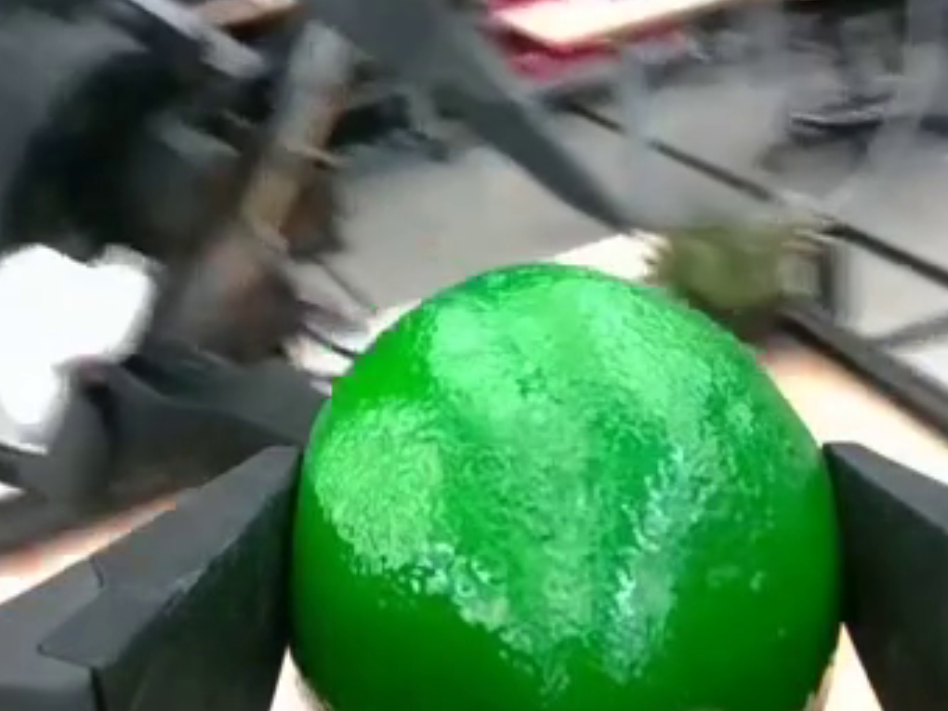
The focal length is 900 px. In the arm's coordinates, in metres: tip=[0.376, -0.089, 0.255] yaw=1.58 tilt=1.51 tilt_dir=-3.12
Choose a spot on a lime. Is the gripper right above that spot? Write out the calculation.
Lime: at (564, 528)
Going straight down, the gripper lands at: (557, 477)
Gap right in the picture ≈ 0.002 m
Gap up in the picture ≈ -0.027 m
Picture right, in the arm's axes = (cos(yaw), sin(yaw)) = (cos(1.58), sin(1.58)) = (-0.009, 1.000)
Picture up, in the arm's axes = (-sin(yaw), cos(yaw)) = (-1.000, -0.009)
Move = gap right * picture right + gap up * picture up = 0.002 * (-0.009, 1.000) + (-0.027) * (-1.000, -0.009) = (0.027, 0.002) m
Goal = tip + move = (0.376, -0.089) + (0.027, 0.002) = (0.403, -0.087) m
Length of the move = sqrt(0.027^2 + 0.002^2) = 0.027 m
Lined up (within 0.02 m)? 0.027 >= 0.02, so no
